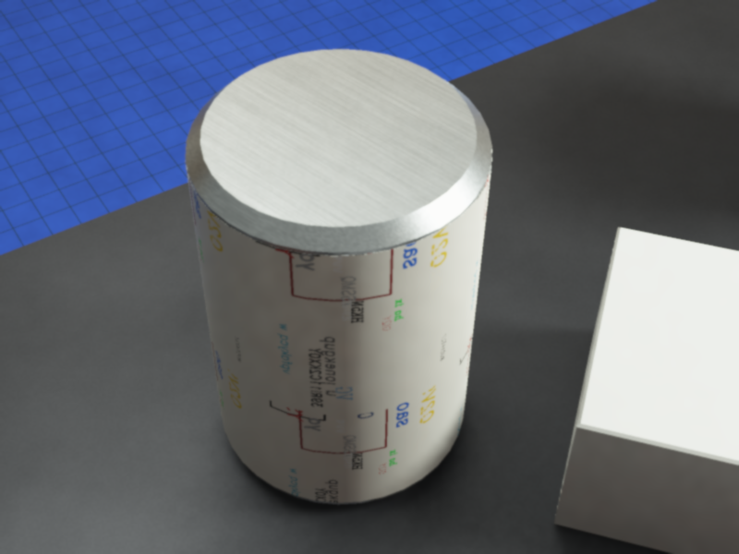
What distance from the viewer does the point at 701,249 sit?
337mm

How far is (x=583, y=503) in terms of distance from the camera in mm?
317

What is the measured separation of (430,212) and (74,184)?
1.277 meters

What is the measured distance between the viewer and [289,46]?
1678 millimetres

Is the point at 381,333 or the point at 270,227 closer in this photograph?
the point at 270,227

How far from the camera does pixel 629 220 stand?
1.360 feet

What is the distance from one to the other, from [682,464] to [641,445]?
0.46 inches

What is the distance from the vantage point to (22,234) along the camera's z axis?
1.407 meters

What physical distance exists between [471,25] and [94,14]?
0.565 m

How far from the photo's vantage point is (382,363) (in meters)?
0.284

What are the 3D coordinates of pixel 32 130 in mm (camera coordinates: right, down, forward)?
(-450, -196, 1542)

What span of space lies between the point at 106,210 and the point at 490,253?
1.101 meters

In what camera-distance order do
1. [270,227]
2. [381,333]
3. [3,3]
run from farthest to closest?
1. [3,3]
2. [381,333]
3. [270,227]

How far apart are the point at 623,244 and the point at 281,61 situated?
0.379 feet

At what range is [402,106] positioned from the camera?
0.282 meters

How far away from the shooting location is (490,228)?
41.1cm

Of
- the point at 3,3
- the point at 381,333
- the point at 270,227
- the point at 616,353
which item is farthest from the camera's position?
the point at 3,3

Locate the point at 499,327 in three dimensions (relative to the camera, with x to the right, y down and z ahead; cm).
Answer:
(4.3, 1.7, 37.9)

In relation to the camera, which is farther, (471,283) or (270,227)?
(471,283)

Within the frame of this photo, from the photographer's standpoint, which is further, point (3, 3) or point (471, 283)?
point (3, 3)

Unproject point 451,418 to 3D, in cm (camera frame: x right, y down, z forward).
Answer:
(2.3, 4.0, 32.6)

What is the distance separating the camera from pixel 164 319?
14.98 inches

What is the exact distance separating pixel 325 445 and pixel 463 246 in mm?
71
